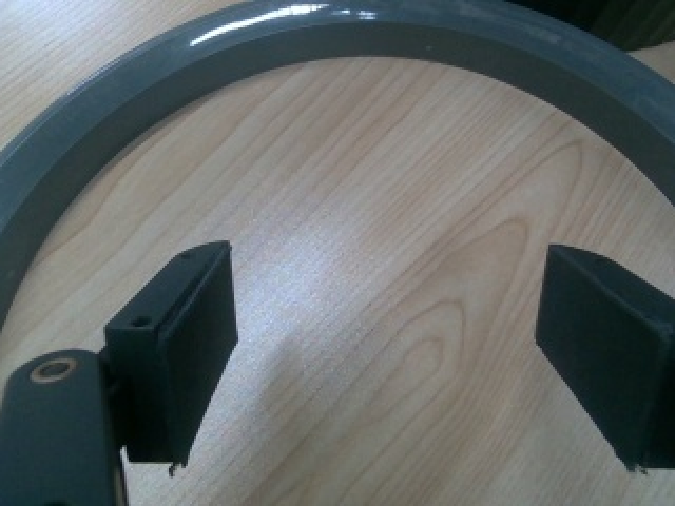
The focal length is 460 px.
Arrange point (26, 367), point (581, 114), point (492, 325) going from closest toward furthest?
point (26, 367), point (492, 325), point (581, 114)

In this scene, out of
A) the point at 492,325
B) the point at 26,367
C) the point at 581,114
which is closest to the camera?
the point at 26,367

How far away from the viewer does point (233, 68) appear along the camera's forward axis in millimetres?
170

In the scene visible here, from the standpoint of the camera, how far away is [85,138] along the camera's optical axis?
0.15 m

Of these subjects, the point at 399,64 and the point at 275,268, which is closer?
the point at 275,268

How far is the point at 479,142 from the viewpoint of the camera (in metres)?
0.16

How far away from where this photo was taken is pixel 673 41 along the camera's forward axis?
0.18 meters

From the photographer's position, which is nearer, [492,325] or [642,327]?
[642,327]

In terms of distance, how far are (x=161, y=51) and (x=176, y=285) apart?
0.373 ft

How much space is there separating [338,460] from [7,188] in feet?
0.42

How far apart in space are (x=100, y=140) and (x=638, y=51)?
0.675ft

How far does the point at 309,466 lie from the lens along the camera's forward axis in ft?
0.41

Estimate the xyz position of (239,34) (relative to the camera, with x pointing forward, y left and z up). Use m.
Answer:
(0.164, 0.035, 0.078)

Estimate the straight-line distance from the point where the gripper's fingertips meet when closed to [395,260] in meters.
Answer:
0.04

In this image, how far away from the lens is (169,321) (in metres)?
0.07

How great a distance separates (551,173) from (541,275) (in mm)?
38

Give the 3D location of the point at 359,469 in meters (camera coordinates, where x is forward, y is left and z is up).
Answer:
(0.125, -0.006, -0.059)

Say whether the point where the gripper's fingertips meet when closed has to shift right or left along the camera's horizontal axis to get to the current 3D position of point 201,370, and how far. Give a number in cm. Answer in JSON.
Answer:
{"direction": "left", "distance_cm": 3.7}

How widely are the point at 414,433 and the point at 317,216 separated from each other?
0.242 ft

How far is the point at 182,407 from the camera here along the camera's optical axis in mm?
75

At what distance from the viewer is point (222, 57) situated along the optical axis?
0.17 m

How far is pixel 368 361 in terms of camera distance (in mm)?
136

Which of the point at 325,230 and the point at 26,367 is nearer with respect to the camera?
the point at 26,367

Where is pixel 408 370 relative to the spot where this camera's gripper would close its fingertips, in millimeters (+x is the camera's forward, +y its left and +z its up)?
(22, -9, -28)

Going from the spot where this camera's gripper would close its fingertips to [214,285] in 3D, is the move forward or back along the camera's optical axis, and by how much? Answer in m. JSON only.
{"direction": "back", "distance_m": 0.022}

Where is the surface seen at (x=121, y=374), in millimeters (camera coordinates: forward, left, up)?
(70, 33, -19)

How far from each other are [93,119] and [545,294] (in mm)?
148
